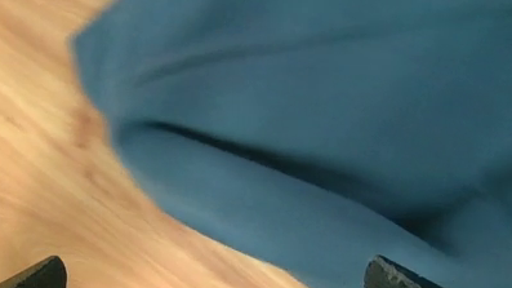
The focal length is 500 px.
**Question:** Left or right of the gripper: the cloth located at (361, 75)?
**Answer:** right

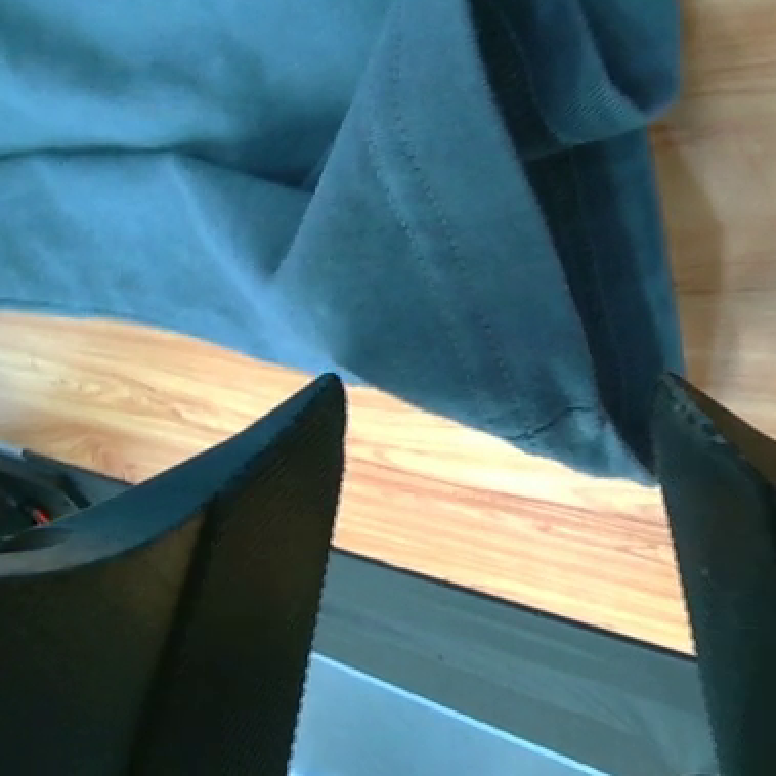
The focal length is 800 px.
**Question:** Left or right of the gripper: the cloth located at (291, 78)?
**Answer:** left

